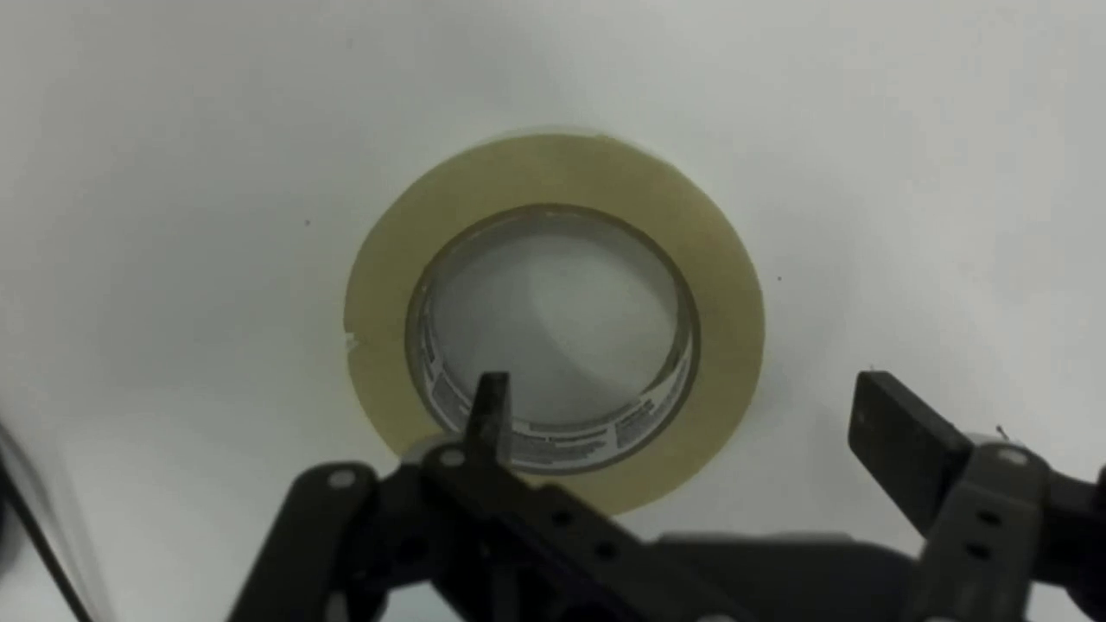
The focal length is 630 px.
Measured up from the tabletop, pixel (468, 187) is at 2.7 centimetres.
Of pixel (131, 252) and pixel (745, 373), pixel (745, 373) is higher.
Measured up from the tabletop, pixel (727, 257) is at 2.5 centimetres.
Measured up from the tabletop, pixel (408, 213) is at 2.8 centimetres.
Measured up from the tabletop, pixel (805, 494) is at 0.0 centimetres.
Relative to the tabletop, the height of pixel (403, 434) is 2.2 centimetres.
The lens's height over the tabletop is 18.3 centimetres.
